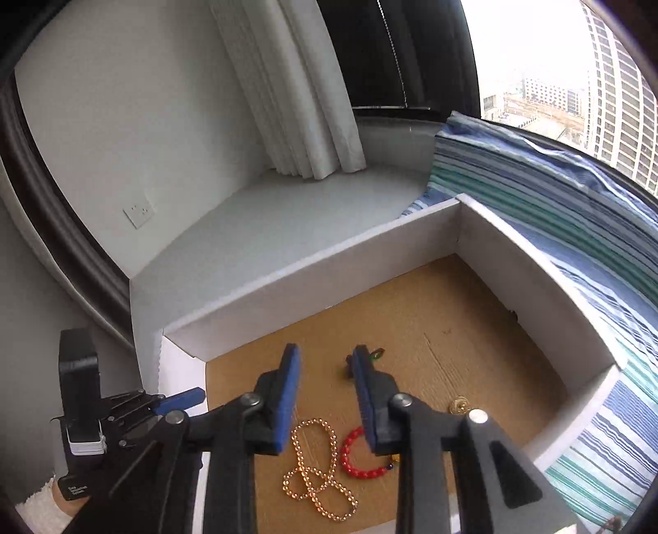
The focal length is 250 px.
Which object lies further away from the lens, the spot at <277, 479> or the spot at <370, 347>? spot at <370, 347>
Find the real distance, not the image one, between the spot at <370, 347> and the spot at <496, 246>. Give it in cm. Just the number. 20.8
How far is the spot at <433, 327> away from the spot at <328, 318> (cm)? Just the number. 14.5
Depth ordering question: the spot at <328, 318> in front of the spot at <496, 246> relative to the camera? nope
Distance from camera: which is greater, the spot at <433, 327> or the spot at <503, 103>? spot at <503, 103>
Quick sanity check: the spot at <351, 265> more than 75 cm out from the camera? nope
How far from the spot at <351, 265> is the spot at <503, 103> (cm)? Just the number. 56.3
